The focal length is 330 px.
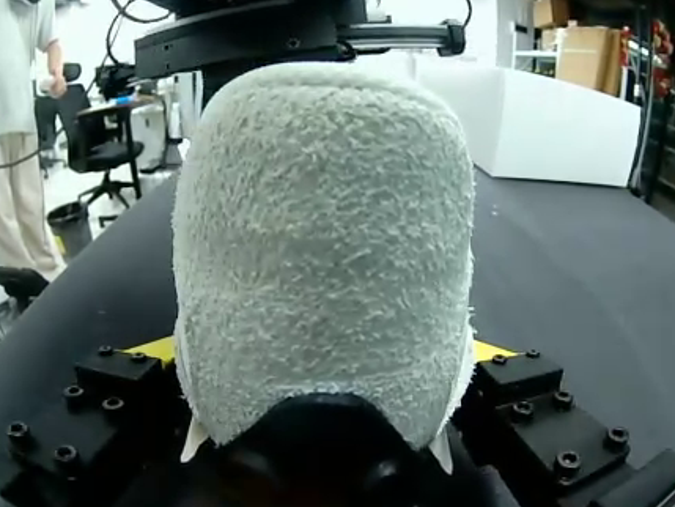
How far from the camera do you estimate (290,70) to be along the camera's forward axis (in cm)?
5.4

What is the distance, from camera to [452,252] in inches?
2.53

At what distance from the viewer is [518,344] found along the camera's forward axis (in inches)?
5.98

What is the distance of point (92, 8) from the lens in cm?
295.4

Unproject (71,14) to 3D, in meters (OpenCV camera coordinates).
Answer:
(-4.168, -3.591, 2.889)

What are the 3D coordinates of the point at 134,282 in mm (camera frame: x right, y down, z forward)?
(-127, 21, 182)

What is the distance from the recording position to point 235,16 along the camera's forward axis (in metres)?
0.091

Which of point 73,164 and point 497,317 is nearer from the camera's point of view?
point 497,317

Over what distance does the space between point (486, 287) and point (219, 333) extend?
0.177 meters

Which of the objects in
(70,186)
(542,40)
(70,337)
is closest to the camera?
(70,337)

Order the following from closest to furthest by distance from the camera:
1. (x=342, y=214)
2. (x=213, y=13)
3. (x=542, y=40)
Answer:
(x=342, y=214) < (x=213, y=13) < (x=542, y=40)

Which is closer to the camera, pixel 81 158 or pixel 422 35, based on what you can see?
pixel 422 35

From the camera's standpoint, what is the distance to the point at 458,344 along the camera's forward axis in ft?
0.226

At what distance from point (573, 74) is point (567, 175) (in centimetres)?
332.0

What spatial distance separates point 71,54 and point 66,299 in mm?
5767

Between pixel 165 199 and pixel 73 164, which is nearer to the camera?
pixel 165 199

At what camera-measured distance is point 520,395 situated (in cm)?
6.9

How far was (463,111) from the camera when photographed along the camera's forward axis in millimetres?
452

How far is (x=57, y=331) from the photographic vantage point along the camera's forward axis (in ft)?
0.441

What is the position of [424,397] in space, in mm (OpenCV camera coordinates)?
(19, 31, 66)

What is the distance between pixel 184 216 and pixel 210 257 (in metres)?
0.010

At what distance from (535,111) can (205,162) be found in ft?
1.402
